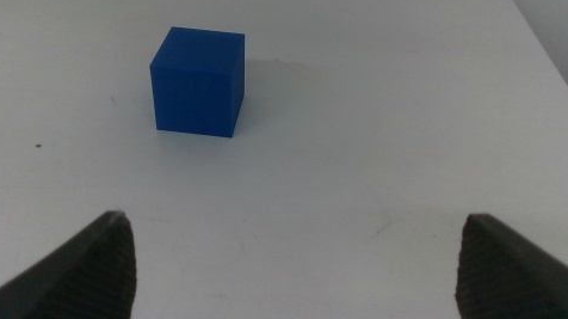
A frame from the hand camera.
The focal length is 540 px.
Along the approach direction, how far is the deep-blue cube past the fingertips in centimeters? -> 23.2 cm
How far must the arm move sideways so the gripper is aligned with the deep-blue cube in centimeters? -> 5.5 cm left
